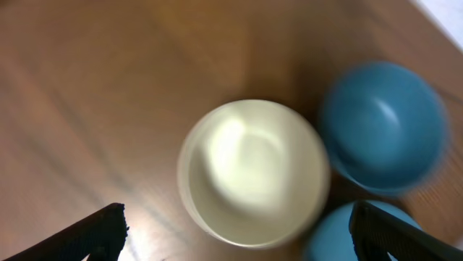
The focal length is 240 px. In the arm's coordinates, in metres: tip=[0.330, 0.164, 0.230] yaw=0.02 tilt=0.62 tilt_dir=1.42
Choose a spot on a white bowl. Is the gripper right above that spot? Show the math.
White bowl: at (255, 173)
Going straight down, the gripper lands at: (211, 180)
Offset right in the picture ≈ 0.061 m
Offset up in the picture ≈ 0.009 m
Picture right, in the arm's axes = (cos(yaw), sin(yaw)) = (cos(0.02), sin(0.02)) = (1.000, 0.020)
Picture up, in the arm's axes = (-sin(yaw), cos(yaw)) = (-0.020, 1.000)
Move = offset right × picture right + offset up × picture up = 0.061 × (1.000, 0.020) + 0.009 × (-0.020, 1.000) = (0.061, 0.010) m
New position = tip + move = (0.330, 0.164) + (0.061, 0.010) = (0.391, 0.174) m
Distance to move = √(0.061² + 0.010²) = 0.062 m
Lined up (within 0.02 m)? 0.062 ≥ 0.02, so no
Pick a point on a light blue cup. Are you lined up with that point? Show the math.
Light blue cup: at (383, 126)
Going straight down, the gripper lands at: (211, 180)
Offset right in the picture ≈ 0.265 m
Offset up in the picture ≈ 0.081 m
Picture right, in the arm's axes = (cos(yaw), sin(yaw)) = (cos(0.02), sin(0.02)) = (1.000, 0.020)
Picture up, in the arm's axes = (-sin(yaw), cos(yaw)) = (-0.020, 1.000)
Move = offset right × picture right + offset up × picture up = 0.265 × (1.000, 0.020) + 0.081 × (-0.020, 1.000) = (0.263, 0.086) m
New position = tip + move = (0.330, 0.164) + (0.263, 0.086) = (0.593, 0.250) m
Distance to move = √(0.263² + 0.086²) = 0.277 m
Lined up (within 0.02 m)? 0.277 ≥ 0.02, so no
